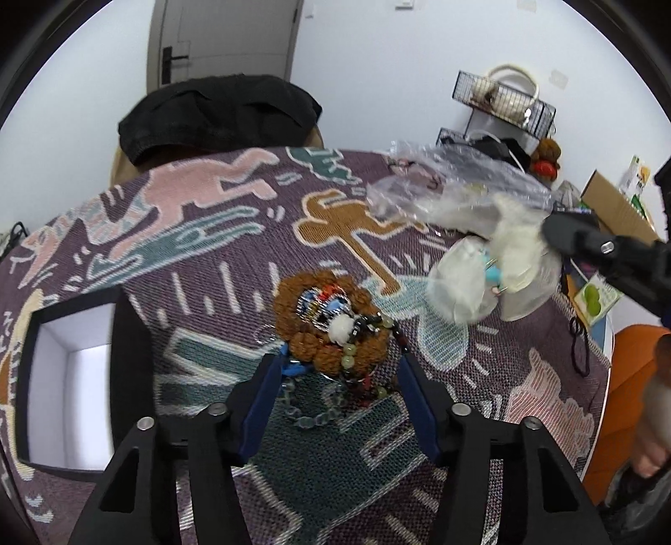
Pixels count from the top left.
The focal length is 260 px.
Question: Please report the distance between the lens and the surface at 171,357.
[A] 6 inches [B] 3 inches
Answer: A

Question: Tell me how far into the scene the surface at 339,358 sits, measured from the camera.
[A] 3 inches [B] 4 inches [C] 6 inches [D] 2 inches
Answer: C

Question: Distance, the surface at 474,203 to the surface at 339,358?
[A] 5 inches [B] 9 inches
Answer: B

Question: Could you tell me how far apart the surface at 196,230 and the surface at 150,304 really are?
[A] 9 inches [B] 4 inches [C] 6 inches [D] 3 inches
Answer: B

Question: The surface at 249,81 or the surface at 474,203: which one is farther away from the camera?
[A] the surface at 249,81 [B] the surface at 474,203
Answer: A

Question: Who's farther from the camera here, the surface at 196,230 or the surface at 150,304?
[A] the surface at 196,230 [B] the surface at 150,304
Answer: A

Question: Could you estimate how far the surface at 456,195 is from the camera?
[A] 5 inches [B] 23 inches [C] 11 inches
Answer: C

